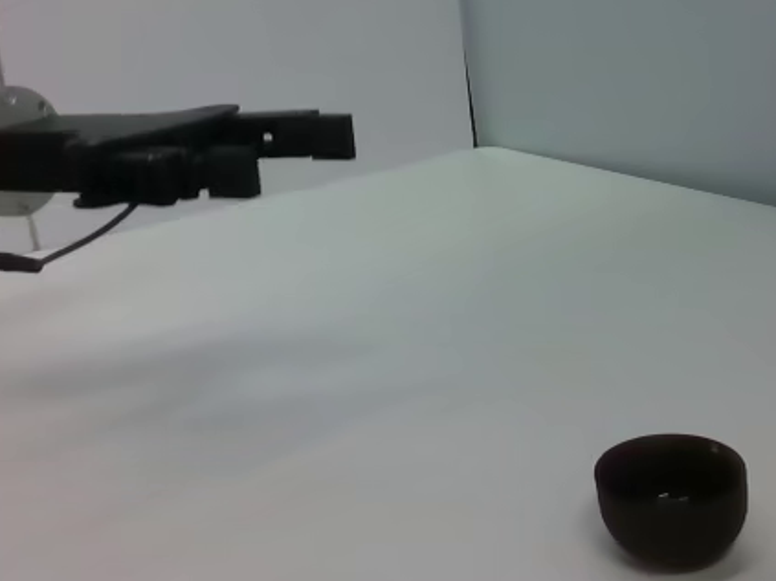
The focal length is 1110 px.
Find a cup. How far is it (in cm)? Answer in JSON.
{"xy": [670, 492], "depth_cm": 39.5}
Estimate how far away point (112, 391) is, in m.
0.57
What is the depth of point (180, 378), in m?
0.57
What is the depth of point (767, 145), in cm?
77.4
